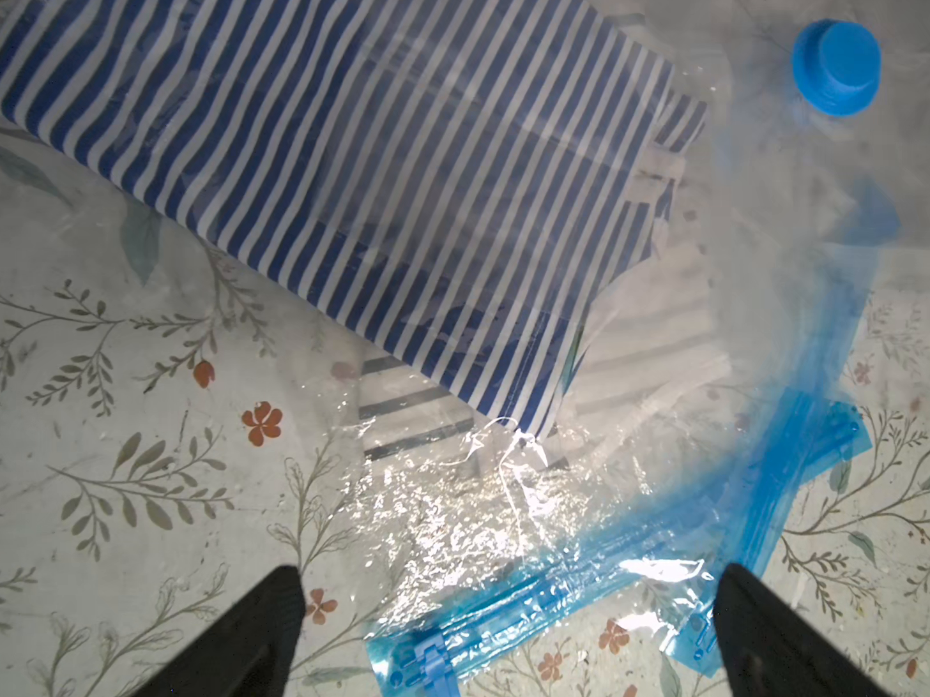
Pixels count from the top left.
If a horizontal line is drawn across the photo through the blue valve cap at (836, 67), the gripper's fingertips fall below it.
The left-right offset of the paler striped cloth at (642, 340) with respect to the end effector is 0.075 metres right.
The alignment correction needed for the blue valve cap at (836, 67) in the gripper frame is 0.197 metres right and 0.110 metres up.
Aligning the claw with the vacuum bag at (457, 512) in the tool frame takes 0.023 metres left and 0.073 metres down.
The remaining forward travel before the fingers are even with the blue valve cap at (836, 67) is 0.234 metres.
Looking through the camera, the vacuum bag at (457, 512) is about 0.206 metres away.
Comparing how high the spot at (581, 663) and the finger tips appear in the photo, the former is lower.
